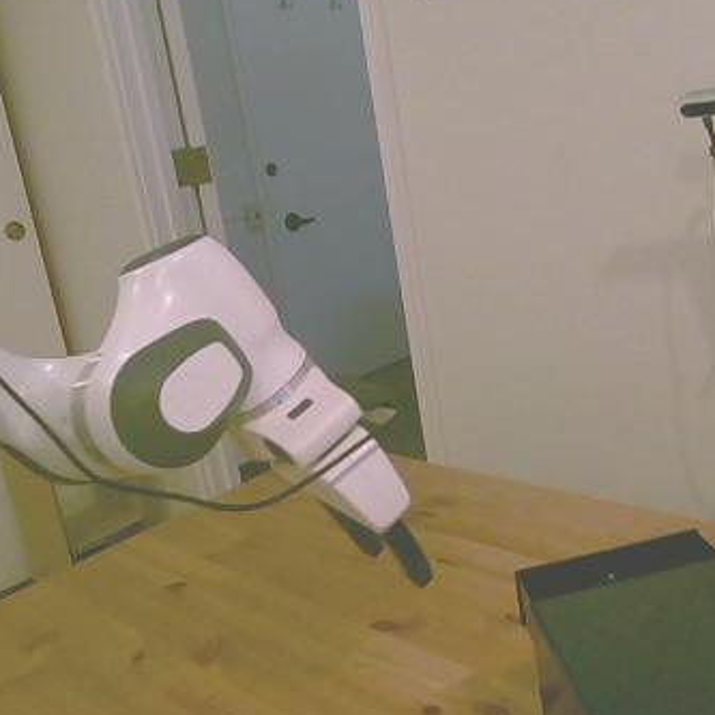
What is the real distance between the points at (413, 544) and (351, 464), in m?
0.122
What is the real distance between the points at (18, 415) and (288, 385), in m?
0.188
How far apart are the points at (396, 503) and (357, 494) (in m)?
0.033
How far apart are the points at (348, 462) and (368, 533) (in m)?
0.191
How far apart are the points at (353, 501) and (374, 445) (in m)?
0.044
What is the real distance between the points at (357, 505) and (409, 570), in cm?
11.6
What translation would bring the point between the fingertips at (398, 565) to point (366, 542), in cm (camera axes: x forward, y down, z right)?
2.4, -1.6, -3.2
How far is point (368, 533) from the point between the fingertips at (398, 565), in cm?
4.6
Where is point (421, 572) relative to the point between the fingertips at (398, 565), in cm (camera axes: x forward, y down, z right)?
-4.5, -0.6, 2.4
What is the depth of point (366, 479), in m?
0.626
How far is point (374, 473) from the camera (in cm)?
62.9
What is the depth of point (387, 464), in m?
0.635
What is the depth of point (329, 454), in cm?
62.4
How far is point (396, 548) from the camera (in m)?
0.695
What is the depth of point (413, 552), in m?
0.708
